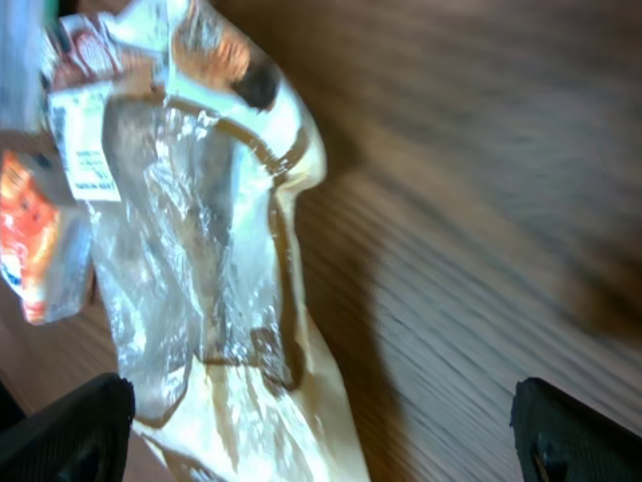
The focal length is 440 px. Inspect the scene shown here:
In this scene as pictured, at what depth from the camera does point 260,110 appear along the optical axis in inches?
4.60

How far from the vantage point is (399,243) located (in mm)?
127

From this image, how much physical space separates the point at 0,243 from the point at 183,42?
0.171 m

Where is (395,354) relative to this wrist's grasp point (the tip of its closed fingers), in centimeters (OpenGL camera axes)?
(2.2, -0.2, -4.3)

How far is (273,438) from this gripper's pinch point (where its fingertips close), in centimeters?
5.5

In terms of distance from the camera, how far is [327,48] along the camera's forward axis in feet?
0.406

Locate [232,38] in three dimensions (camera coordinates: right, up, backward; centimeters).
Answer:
(-2.4, 5.5, -11.8)

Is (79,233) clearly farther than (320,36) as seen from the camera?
Yes

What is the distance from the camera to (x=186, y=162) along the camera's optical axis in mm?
130

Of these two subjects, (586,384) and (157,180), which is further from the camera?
(157,180)

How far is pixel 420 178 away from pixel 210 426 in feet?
0.356

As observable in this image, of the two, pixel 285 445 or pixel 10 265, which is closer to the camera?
pixel 285 445

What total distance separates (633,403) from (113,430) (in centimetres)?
11.8

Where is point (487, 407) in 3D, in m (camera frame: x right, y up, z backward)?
(0.049, -0.048, -0.125)

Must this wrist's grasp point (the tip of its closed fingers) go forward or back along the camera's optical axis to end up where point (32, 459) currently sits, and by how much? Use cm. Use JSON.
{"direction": "back", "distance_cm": 3.1}

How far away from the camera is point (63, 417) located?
7.2cm

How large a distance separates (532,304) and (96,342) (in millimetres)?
241

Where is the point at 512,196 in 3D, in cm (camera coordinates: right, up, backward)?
(4.8, 1.1, -10.6)

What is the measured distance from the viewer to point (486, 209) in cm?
11.0

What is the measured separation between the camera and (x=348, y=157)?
129mm

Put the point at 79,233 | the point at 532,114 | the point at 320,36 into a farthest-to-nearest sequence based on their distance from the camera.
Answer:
the point at 79,233
the point at 320,36
the point at 532,114

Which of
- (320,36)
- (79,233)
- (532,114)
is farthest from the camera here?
(79,233)

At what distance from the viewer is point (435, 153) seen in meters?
0.114

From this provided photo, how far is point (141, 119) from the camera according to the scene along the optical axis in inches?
5.32

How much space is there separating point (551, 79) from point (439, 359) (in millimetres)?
81

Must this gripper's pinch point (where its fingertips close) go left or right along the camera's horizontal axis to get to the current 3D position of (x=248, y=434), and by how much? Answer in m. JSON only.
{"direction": "left", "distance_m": 0.026}
